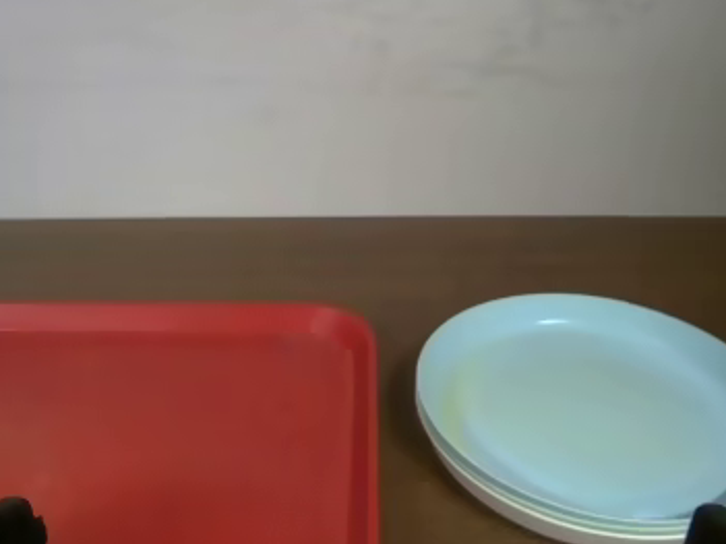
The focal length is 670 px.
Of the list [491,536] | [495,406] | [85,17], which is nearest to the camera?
[491,536]

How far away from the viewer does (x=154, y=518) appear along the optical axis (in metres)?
0.31

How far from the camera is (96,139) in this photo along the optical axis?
599 mm

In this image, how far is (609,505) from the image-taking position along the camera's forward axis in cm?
31.0

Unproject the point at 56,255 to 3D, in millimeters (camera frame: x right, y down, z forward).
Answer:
(-259, -14, 565)

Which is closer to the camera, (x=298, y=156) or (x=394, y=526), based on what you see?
(x=394, y=526)

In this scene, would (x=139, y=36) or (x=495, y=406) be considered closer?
(x=495, y=406)

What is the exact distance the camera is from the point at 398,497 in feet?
1.07

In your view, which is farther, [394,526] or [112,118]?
[112,118]

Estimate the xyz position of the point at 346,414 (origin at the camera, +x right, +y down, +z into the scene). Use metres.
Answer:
(-0.009, 0.080, 0.377)

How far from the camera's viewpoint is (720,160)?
1.995 feet

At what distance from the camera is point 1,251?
0.57 m

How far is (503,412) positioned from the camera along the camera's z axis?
14.50 inches

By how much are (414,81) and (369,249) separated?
0.15 meters

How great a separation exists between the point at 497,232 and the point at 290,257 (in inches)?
7.34

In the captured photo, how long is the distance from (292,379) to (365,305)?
10.2cm

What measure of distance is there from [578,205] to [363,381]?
0.34 m

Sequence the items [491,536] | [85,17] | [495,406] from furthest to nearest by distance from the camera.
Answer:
[85,17] > [495,406] > [491,536]

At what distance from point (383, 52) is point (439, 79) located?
53mm

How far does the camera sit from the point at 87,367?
418 mm

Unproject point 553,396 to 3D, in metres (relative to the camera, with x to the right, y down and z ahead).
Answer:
(0.108, 0.071, 0.381)

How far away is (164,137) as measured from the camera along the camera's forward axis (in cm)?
59.8

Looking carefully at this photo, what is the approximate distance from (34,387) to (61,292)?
0.406 feet
